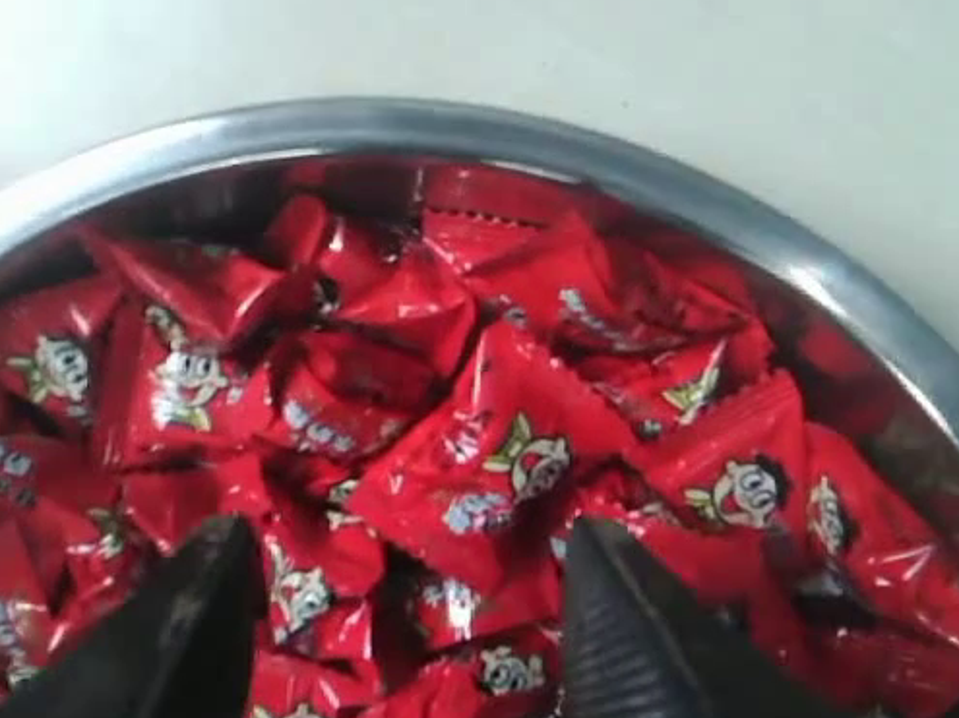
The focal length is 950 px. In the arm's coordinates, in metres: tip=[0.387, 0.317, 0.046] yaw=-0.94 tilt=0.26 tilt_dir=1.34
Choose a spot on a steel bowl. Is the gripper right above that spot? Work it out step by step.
Steel bowl: pixel (894, 386)
Spot straight below the gripper: (443, 503)
Offset right in the image ~ 0.062 m
Offset up in the image ~ 0.024 m
Image right, in the arm's axes = (cos(yaw), sin(yaw)) = (cos(-0.94), sin(-0.94)) = (0.590, -0.808)
Image up, in the arm's axes = (-sin(yaw), cos(yaw)) = (0.808, 0.590)
Move = offset right * image right + offset up * image up = 0.062 * (0.590, -0.808) + 0.024 * (0.808, 0.590) = (0.056, -0.036) m
Target = tip + move = (0.387, 0.317) + (0.056, -0.036) = (0.443, 0.281) m
Distance to move = sqrt(0.056**2 + (-0.036)**2) = 0.067 m
Lined up (within 0.02 m)? 0.067 >= 0.02, so no
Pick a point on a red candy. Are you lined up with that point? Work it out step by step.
Red candy: pixel (37, 343)
Spot straight below the gripper: (443, 503)
Offset right in the image ~ -0.069 m
Offset up in the image ~ 0.021 m
Image right, in the arm's axes = (cos(yaw), sin(yaw)) = (cos(-0.94), sin(-0.94)) = (0.590, -0.808)
Image up, in the arm's axes = (-sin(yaw), cos(yaw)) = (0.808, 0.590)
Move = offset right * image right + offset up * image up = -0.069 * (0.590, -0.808) + 0.021 * (0.808, 0.590) = (-0.024, 0.068) m
Target = tip + move = (0.387, 0.317) + (-0.024, 0.068) = (0.363, 0.385) m
Distance to move = sqrt((-0.024)**2 + 0.068**2) = 0.072 m
Lined up (within 0.02 m)? 0.072 >= 0.02, so no
